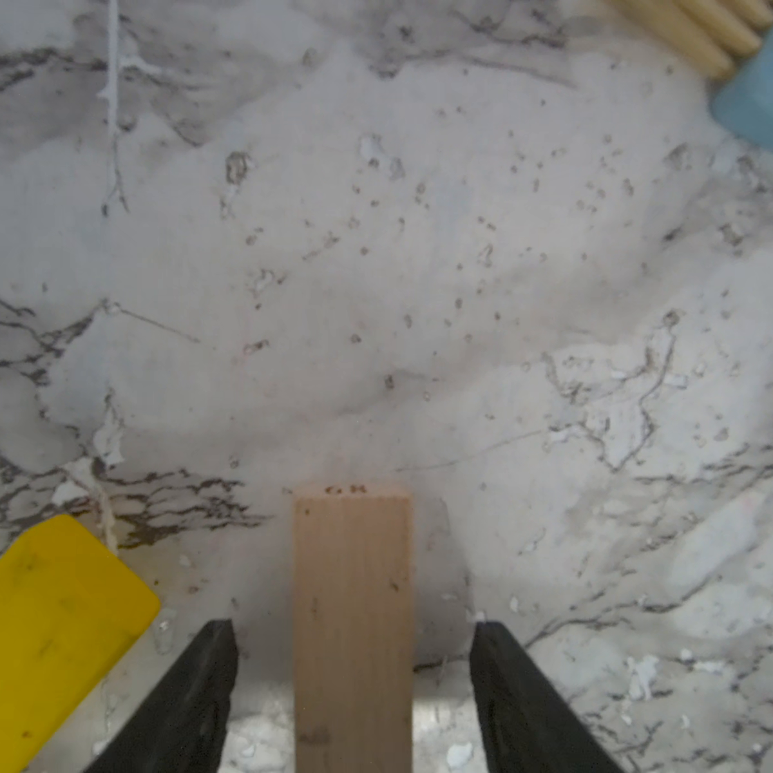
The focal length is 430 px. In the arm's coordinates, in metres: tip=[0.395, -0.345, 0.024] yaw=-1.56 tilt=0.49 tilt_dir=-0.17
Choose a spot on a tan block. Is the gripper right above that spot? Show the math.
Tan block: at (352, 630)
Going straight down, the gripper lands at: (350, 639)
Gap right in the image ≈ -0.001 m
Gap up in the image ≈ 0.007 m
Image right, in the arm's axes = (cos(yaw), sin(yaw)) = (cos(-1.56), sin(-1.56)) = (0.011, -1.000)
Image up, in the arm's axes = (-sin(yaw), cos(yaw)) = (1.000, 0.011)
Move = gap right × image right + gap up × image up = -0.001 × (0.011, -1.000) + 0.007 × (1.000, 0.011) = (0.007, 0.001) m
Goal = tip + move = (0.395, -0.345) + (0.007, 0.001) = (0.402, -0.344) m
Distance to move = √(0.007² + 0.001²) = 0.007 m
Lined up (within 0.02 m)? 0.007 < 0.02, so yes
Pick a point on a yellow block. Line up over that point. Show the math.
Yellow block: at (6, 654)
Going straight down, the gripper lands at: (350, 639)
Gap right in the image ≈ -0.066 m
Gap up in the image ≈ 0.004 m
Image right, in the arm's axes = (cos(yaw), sin(yaw)) = (cos(-1.56), sin(-1.56)) = (0.011, -1.000)
Image up, in the arm's axes = (-sin(yaw), cos(yaw)) = (1.000, 0.011)
Move = gap right × image right + gap up × image up = -0.066 × (0.011, -1.000) + 0.004 × (1.000, 0.011) = (0.003, 0.066) m
Goal = tip + move = (0.395, -0.345) + (0.003, 0.066) = (0.398, -0.279) m
Distance to move = √(0.003² + 0.066²) = 0.066 m
Lined up before the move (within 0.02 m)? 0.066 ≥ 0.02, so no
